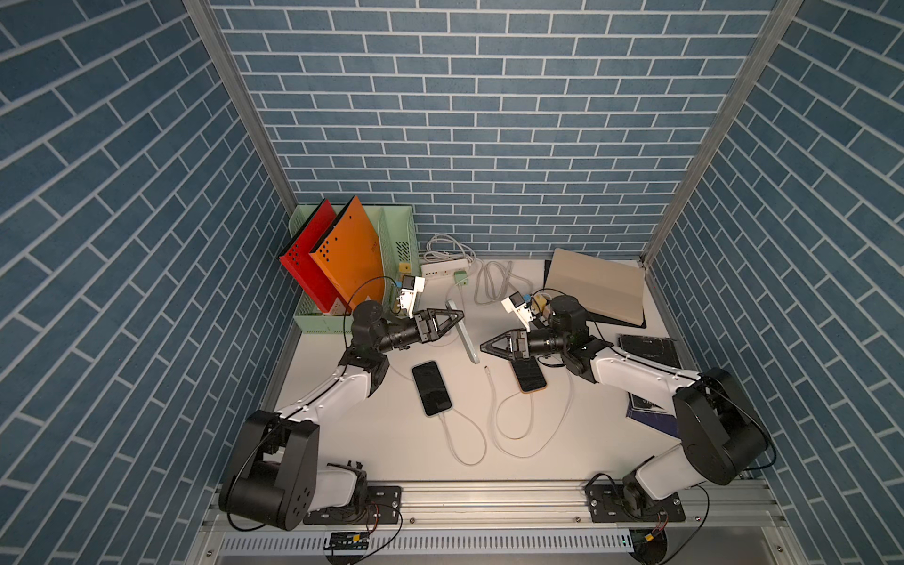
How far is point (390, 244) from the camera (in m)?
1.09
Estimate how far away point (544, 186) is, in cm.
104.3
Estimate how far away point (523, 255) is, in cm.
127.9
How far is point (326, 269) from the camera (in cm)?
84.8
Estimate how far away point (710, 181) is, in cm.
95.9
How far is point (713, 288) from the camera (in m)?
0.95
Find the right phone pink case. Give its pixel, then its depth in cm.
(528, 371), 94.3 cm
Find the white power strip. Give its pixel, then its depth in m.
(447, 270), 1.159 m
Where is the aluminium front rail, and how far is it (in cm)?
(706, 502), 68.8 cm
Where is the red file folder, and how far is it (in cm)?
(297, 255), 84.4 cm
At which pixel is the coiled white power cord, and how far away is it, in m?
(492, 281), 1.178 m
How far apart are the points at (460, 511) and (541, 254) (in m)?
0.85
